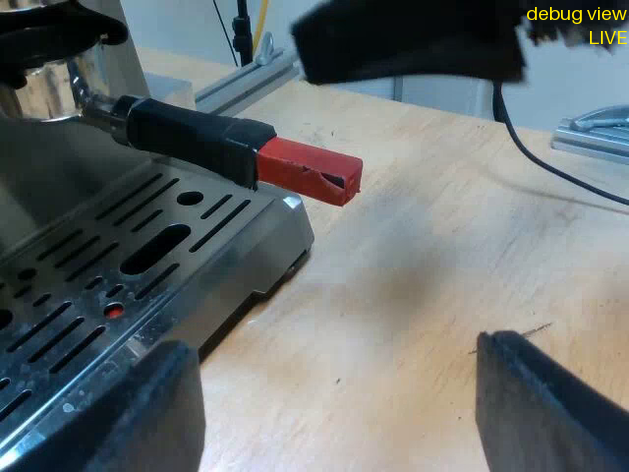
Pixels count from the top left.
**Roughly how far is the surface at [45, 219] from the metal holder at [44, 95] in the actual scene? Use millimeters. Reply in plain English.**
Around 122 millimetres.

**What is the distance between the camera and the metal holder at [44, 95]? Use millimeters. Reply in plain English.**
It's roughly 292 millimetres from the lens.

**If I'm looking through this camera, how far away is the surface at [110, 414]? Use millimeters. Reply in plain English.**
88 millimetres or so.

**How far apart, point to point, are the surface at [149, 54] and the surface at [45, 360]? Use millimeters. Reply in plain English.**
Roughly 613 millimetres.

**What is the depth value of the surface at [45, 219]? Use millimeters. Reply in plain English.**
I'd say 391 millimetres.

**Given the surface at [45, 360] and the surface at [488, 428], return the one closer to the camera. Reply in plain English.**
The surface at [488, 428] sits closer.

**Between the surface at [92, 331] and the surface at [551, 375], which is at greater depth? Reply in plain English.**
The surface at [92, 331] is deeper.

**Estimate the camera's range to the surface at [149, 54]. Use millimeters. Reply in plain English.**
I'd estimate 815 millimetres.

